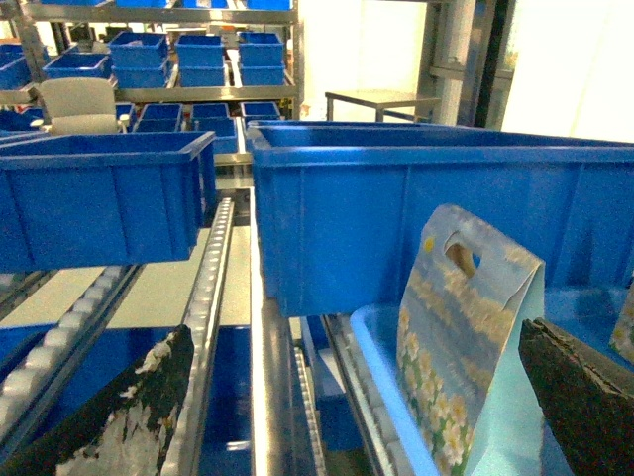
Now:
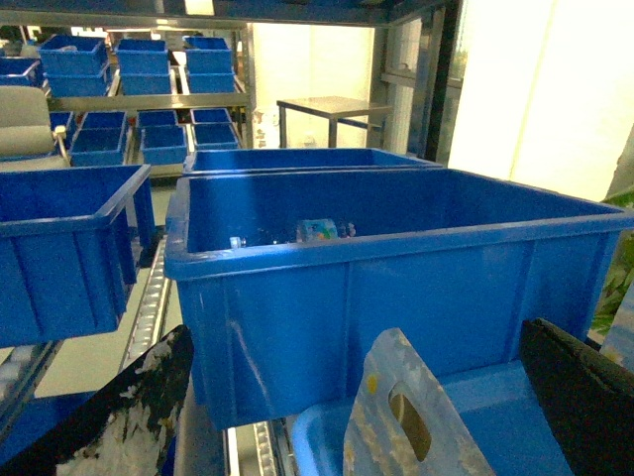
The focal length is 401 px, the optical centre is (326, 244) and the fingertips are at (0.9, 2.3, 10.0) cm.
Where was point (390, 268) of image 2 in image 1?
[443, 177]
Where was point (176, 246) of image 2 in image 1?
[262, 144]
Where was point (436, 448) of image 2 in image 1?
[485, 259]
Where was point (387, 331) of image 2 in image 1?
[443, 205]
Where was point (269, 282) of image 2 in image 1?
[339, 177]
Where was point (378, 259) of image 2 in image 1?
[434, 166]
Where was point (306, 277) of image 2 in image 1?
[370, 176]
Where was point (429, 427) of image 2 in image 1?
[480, 252]
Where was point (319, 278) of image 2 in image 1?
[381, 178]
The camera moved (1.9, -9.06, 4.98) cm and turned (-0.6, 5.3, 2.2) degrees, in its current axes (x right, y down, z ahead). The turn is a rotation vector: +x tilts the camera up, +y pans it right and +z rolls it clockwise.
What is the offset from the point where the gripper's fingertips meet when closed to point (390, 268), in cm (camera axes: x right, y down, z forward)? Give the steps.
Same point in image 1: (443, 177)
Lens distortion: small
Corrected for the turn = (443, 177) rotated by (0.6, -5.3, -2.2) degrees = (401, 171)
Shift in y = 171 − 268 = -97 px
Pixels from centre = 171 − 244 = -73 px
Depth = (focal length × move down − pixels from centre × move ahead) / shift = (401 × (-9.06) − (-73) × 4.98) / (-97) = (-3633.06 − (-363.54)) / (-97) = -3269.52 / (-97) = 33.7 cm
Right of the camera = (x − centre x) × depth / focal length = (390 − 326) × 33.7 / 401 = 5.4 cm
Down from the camera = (y − centre y) × depth / focal length = (268 − 244) × 33.7 / 401 = 2.0 cm
Offset = (right, down, depth) − fingertips = (5.4, 2.0, 33.7) − (0.9, 2.3, 10.0) = (4.5, -0.3, 23.7) cm
Between the fingers? no
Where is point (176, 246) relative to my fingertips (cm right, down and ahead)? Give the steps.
Same point in image 1: (262, 144)
Lens distortion: small
Corrected for the turn = (262, 144) rotated by (0.6, -5.3, -2.2) degrees = (219, 141)
Shift in y = 141 − 246 = -105 px
Pixels from centre = 141 − 244 = -103 px
Depth = (focal length × move down − pixels from centre × move ahead) / shift = (401 × (-9.06) − (-103) × 4.98) / (-105) = (-3633.06 − (-512.94)) / (-105) = -3120.12 / (-105) = 29.7 cm
Right of the camera = (x − centre x) × depth / focal length = (176 − 326) × 29.7 / 401 = -11.1 cm
Down from the camera = (y − centre y) × depth / focal length = (246 − 244) × 29.7 / 401 = 0.1 cm
Offset = (right, down, depth) − fingertips = (-11.1, 0.1, 29.7) − (0.9, 2.3, 10.0) = (-12.0, -2.2, 19.7) cm
Between the fingers? no
